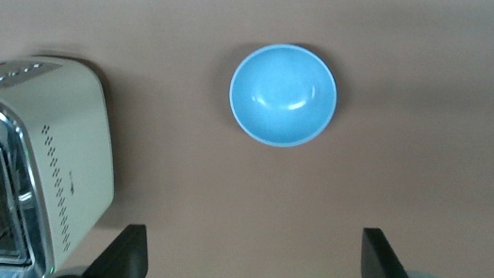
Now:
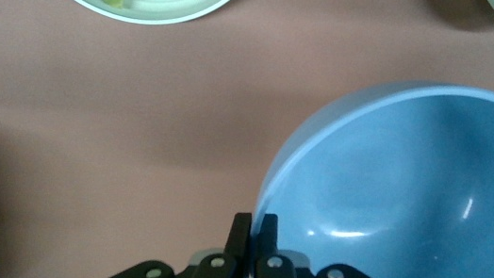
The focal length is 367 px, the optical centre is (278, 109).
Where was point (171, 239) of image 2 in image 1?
[231, 151]
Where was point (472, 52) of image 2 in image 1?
out of view
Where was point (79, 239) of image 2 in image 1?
[168, 154]
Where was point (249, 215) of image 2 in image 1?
on the gripper
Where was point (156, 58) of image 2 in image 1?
[220, 16]
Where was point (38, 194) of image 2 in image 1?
[141, 120]
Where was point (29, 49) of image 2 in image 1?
[141, 16]
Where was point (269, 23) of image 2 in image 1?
out of view
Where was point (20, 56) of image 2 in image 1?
[135, 21]
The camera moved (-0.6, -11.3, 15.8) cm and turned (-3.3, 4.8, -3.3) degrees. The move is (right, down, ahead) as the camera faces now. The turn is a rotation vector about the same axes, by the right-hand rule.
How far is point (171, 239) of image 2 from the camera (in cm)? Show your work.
Match in image 1: (231, 151)
Lens distortion: small
Corrected for the turn = (231, 151) rotated by (3.3, -4.8, 3.3) degrees = (198, 126)
Shift in y = 126 − 239 = -113 px
Pixels from centre = 126 − 109 = 17 px
Depth = (focal length × move down − pixels from centre × move ahead) ÷ shift = (367 × (-11.3) − 17 × 15.8) ÷ (-113) = (-4147.1 − 268.6) ÷ (-113) = -4415.7 ÷ (-113) = 39.1 cm
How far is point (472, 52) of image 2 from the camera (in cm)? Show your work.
Match in image 1: out of view, so can't triangulate
Depth ≈ 31.2 cm
